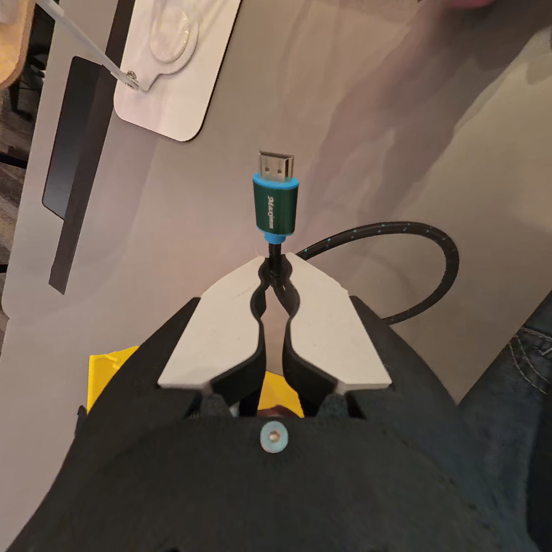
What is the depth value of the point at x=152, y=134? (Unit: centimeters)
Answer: 33 cm
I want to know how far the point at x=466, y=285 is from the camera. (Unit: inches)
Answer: 9 in
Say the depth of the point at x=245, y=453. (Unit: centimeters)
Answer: 5 cm
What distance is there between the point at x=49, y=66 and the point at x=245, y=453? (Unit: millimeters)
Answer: 652 mm
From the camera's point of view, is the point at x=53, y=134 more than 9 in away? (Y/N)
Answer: Y
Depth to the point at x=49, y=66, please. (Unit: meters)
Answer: 0.40 m
